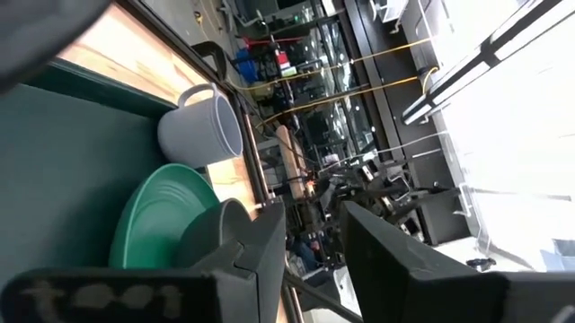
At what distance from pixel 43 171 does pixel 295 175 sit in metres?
2.214

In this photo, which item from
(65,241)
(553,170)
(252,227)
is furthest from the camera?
(553,170)

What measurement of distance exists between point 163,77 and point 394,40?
16.210 ft

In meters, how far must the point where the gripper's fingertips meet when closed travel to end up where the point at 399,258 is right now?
0.048

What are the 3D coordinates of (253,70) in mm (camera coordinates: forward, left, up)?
(5280, 650, 1715)

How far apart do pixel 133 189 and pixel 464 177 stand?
5059 mm

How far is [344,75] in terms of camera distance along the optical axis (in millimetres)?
4755

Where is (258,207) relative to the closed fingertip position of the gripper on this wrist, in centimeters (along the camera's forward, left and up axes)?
(71.1, 9.8, -10.2)

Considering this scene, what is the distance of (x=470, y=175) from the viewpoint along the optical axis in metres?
4.433

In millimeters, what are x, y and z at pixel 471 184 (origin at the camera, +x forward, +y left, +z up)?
(4402, -2767, -300)

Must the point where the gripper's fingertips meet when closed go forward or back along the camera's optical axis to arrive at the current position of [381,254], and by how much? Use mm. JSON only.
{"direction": "back", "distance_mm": 40}

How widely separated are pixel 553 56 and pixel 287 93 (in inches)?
130.68

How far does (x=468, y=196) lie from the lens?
14.583 feet

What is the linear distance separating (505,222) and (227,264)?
16.329 feet

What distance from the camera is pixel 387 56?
15.296ft

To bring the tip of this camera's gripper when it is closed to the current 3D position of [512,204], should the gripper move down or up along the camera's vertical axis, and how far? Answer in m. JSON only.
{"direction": "down", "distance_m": 0.501}

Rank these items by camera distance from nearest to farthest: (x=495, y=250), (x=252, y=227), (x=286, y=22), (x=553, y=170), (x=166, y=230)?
(x=252, y=227), (x=166, y=230), (x=553, y=170), (x=495, y=250), (x=286, y=22)

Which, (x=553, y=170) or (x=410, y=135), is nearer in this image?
(x=553, y=170)

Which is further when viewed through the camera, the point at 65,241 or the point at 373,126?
the point at 373,126

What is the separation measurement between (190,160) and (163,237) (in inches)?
4.23

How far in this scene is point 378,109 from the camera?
4680 mm

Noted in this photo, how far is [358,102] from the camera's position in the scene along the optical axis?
15.509 ft

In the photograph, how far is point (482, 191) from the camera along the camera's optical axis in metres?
4.318

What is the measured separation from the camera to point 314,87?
482.4 centimetres

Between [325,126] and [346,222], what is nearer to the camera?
[346,222]

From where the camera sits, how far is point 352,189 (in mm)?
624

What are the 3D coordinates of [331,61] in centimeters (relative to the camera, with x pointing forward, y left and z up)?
(478.1, -68.2, 170.2)
